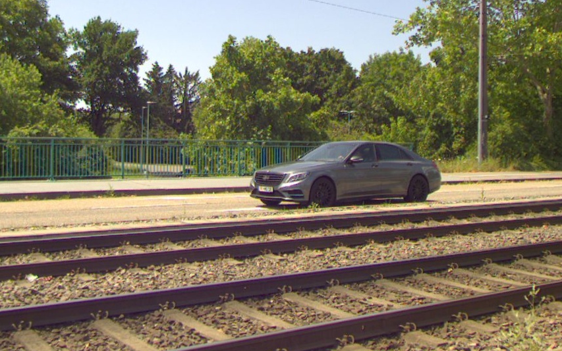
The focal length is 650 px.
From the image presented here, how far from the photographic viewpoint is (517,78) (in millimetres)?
38563

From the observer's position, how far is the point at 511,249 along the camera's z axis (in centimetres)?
911

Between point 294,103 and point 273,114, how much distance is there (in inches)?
121

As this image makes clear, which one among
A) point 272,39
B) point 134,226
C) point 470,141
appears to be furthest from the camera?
point 470,141

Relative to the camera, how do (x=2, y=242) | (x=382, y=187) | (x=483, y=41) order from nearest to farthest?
(x=2, y=242) < (x=382, y=187) < (x=483, y=41)

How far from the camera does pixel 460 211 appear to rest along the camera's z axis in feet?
45.0

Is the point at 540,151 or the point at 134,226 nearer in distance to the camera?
the point at 134,226

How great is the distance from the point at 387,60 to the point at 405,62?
6.98ft

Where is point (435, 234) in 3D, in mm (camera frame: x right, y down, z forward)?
(2251, 821, 10225)

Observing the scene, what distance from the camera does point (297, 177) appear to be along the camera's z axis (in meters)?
15.1

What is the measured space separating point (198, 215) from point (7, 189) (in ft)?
25.2

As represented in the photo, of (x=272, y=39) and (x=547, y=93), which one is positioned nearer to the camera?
(x=272, y=39)

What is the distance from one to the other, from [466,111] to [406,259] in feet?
102

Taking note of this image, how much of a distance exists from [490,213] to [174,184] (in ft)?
29.5

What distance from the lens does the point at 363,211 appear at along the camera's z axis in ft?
39.9

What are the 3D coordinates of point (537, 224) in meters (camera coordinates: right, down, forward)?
(4.29, 0.77, 11.93)

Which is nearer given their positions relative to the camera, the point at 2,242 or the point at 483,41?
the point at 2,242

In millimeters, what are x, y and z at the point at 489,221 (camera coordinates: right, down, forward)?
(3498, 737, 11901)

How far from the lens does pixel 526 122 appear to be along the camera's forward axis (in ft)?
132

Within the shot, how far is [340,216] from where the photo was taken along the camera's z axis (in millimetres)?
11821

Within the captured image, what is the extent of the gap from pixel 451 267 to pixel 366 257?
1075 millimetres

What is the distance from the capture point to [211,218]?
417 inches

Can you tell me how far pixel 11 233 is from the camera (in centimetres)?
798
